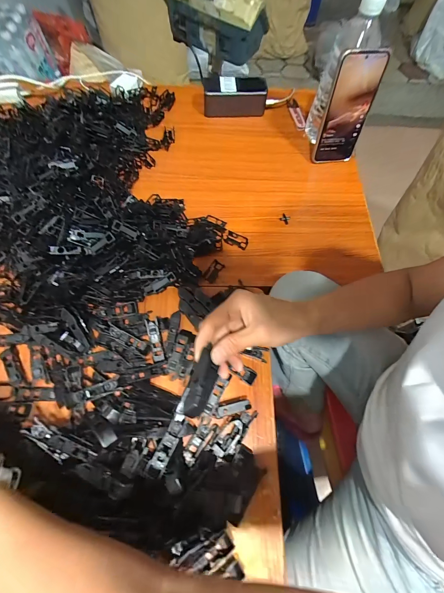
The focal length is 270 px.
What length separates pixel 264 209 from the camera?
0.48 meters

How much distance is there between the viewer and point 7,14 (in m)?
0.98

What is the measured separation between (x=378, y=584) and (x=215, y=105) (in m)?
0.84

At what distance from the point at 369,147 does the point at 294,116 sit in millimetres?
1024

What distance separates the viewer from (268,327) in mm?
252

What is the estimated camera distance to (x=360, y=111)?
0.45 metres

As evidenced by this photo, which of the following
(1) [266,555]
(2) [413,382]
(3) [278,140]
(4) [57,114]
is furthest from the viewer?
(3) [278,140]

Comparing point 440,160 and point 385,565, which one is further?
point 440,160

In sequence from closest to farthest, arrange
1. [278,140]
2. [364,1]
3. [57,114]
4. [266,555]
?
1. [266,555]
2. [364,1]
3. [57,114]
4. [278,140]

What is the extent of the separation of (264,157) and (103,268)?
37.5 centimetres

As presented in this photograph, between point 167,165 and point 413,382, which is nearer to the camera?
point 413,382

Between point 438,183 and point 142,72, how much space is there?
1.47 metres

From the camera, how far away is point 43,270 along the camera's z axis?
398 millimetres

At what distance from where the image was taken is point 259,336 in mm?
255

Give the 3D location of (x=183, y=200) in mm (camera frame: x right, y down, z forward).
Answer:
(-69, -171, 476)

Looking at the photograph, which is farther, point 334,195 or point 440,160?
point 440,160

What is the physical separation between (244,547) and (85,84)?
85.8 centimetres

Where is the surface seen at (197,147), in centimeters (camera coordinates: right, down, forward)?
(-4.9, -29.9, 53.6)

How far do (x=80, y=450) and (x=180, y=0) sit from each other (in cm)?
98.2

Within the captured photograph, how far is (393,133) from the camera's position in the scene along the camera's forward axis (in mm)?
1332

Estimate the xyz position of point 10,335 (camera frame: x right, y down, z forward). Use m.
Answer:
(-0.295, 0.055, 0.372)

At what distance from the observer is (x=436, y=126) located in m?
1.40

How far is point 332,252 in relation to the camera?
453 mm
